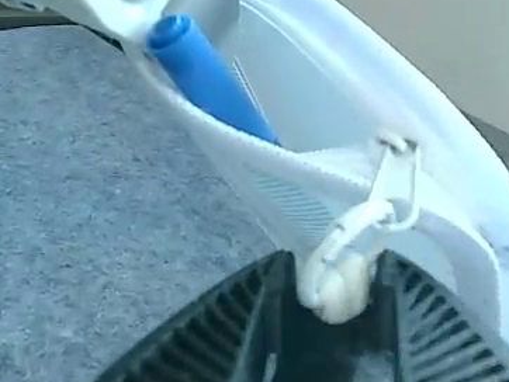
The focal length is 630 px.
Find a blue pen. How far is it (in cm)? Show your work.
Position in the image: (207, 76)
Edges: (191, 103), (231, 72)
Apparent size = √((231 - 191)² + (103 - 72)²) = 51 px
Physical size ≈ 1.2 cm
Distance from the camera = focal length × physical size / apparent size = 630 × 1.2 / 51 = 14.8 cm
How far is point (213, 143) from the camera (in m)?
0.149
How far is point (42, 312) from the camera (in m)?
0.293
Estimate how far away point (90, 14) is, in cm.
12.7
